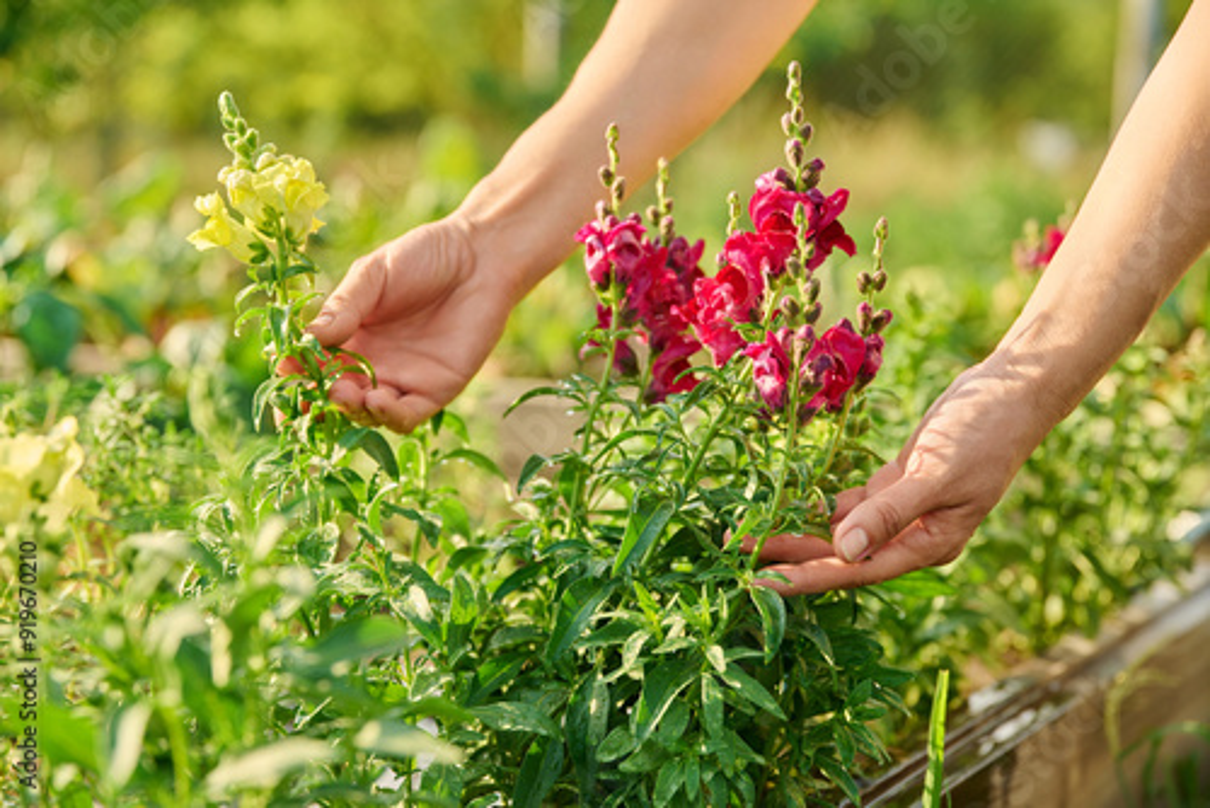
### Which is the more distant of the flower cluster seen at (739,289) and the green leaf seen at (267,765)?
The flower cluster.

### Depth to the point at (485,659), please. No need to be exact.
1168 mm.

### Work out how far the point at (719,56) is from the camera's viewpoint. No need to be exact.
1441 mm.

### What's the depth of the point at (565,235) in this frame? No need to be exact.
1407 mm.

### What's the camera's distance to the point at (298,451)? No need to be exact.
1144 mm.

